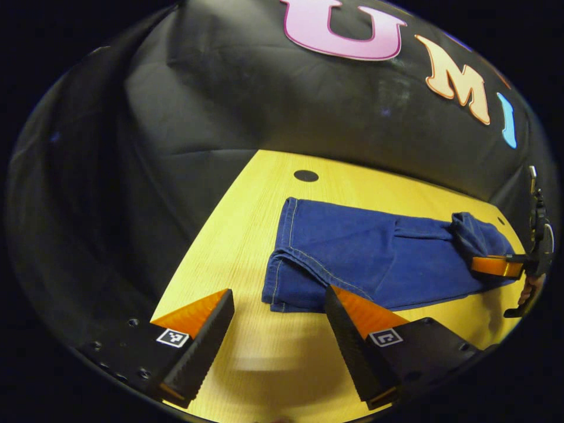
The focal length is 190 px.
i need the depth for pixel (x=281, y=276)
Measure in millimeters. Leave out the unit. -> 196
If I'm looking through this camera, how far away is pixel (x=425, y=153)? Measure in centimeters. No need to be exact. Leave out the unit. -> 40
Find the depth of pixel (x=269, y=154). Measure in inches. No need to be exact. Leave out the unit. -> 19
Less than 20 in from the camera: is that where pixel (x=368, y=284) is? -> Yes
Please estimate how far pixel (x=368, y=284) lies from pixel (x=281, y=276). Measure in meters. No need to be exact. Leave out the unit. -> 0.11
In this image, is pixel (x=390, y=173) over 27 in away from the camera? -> No
